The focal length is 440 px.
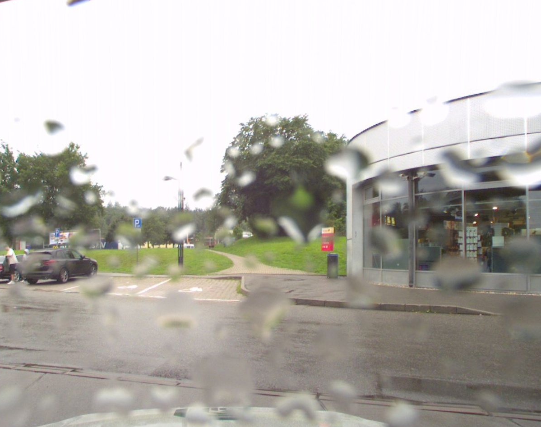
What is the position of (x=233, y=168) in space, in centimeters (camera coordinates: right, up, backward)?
(-385, 439, -4359)

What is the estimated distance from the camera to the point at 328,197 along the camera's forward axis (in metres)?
41.7

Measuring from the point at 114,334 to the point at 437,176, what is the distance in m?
12.4

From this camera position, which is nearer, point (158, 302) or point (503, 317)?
point (503, 317)

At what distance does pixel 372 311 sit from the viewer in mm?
10122

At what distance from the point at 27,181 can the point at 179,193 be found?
34144mm

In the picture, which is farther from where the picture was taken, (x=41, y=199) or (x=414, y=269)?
(x=41, y=199)

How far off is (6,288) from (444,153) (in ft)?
56.9

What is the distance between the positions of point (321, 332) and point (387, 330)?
1.21m

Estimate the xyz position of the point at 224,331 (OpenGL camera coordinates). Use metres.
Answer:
(-0.84, -2.08, -7.64)

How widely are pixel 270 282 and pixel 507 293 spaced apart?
7085 millimetres

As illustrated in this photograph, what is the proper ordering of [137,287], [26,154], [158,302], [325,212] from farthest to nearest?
[26,154]
[325,212]
[137,287]
[158,302]

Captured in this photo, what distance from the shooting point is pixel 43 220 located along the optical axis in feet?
187

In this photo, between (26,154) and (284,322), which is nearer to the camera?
(284,322)

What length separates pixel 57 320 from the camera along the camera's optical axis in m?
8.52

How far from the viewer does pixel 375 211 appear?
17618mm

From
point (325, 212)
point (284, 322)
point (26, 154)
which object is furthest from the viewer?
point (26, 154)

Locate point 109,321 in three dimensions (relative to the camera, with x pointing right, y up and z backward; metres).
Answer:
(-3.37, -2.21, -8.59)

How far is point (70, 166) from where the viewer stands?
49.7 meters

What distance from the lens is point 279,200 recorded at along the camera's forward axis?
51.1m

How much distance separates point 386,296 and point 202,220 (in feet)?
213

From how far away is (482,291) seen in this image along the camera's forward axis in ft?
43.2

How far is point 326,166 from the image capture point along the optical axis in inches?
1817
